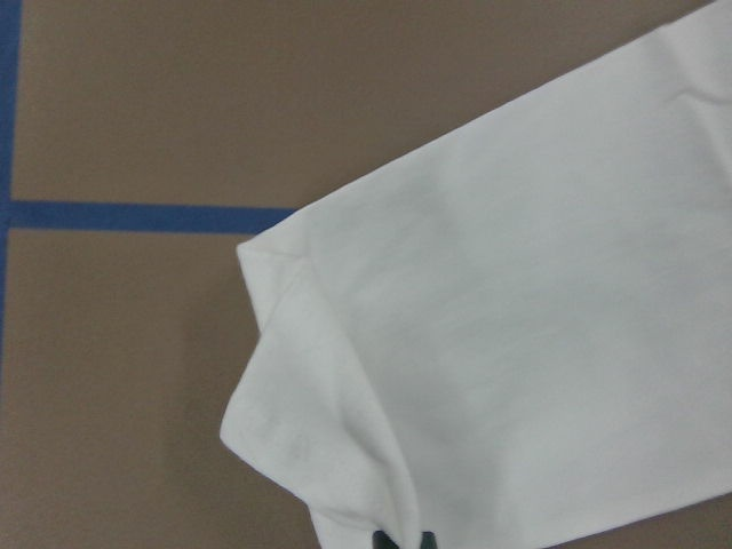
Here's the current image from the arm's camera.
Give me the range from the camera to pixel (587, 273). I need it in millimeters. 196 millimeters from the camera.
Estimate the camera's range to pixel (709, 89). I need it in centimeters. Somewhere near 19.8 centimeters.
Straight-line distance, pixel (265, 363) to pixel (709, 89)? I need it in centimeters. Close to 19.0 centimeters.
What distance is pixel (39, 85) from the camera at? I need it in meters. It's 0.184 meters away.
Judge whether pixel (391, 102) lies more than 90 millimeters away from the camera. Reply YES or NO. YES
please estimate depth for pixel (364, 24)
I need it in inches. I'd say 7.5 inches.
